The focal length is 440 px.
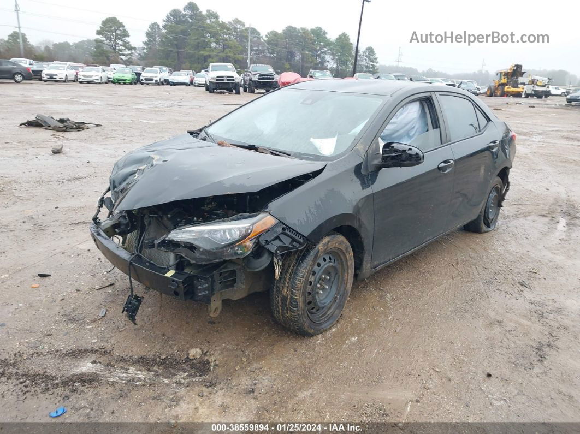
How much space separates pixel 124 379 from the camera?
2.68 m

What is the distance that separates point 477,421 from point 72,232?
166 inches

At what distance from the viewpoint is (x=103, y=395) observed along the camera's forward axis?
8.31ft

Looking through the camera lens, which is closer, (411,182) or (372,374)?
(372,374)

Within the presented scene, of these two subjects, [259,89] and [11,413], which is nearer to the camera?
[11,413]

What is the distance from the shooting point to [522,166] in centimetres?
946

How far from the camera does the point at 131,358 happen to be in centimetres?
286

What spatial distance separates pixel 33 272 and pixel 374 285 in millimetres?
3050

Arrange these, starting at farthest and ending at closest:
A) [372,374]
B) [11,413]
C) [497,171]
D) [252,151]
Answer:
[497,171] > [252,151] > [372,374] > [11,413]

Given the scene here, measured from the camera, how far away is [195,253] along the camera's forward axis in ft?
8.38

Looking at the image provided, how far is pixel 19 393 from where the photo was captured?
99.0 inches

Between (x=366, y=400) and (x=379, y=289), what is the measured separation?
142 cm

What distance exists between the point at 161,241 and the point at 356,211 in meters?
1.34

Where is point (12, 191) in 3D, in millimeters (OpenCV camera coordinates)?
(-3791, -351, 6004)

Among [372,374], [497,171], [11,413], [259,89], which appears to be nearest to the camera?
[11,413]

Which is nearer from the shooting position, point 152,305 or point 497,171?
point 152,305

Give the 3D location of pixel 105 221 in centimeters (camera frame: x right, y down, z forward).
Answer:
(-138, 4, 328)

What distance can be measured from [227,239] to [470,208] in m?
3.10

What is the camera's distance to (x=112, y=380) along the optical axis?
2658mm

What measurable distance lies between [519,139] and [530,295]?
11268 mm

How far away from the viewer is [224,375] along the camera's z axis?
108 inches

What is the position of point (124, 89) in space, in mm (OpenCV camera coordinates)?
(-10719, -8257, 28484)

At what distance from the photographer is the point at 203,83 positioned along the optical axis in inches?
1556
